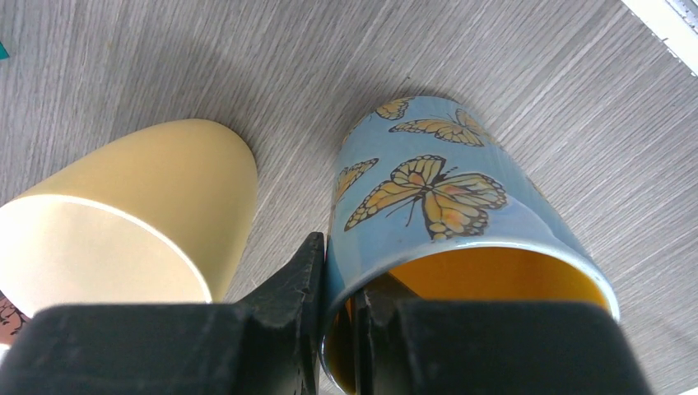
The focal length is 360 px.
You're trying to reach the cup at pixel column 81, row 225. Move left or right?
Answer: Left.
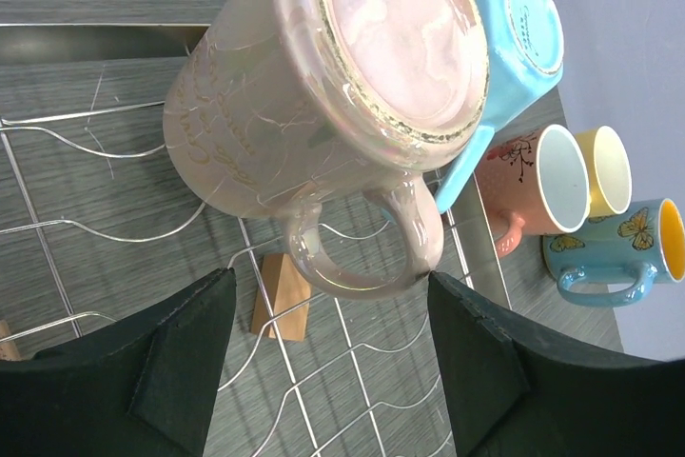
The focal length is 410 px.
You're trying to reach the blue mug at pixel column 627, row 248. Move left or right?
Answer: Right.
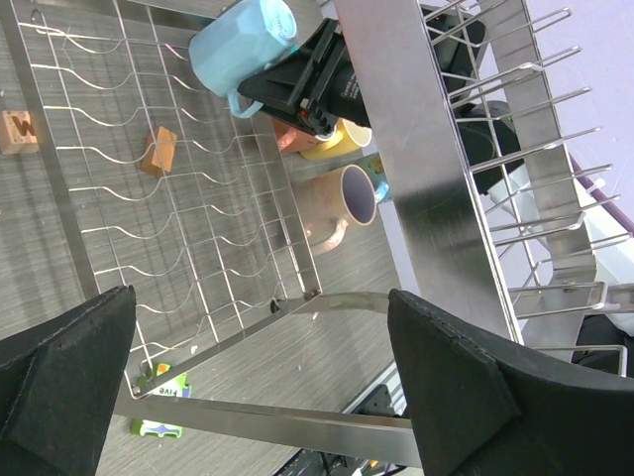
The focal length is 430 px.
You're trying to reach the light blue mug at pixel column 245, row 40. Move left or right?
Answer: Left.
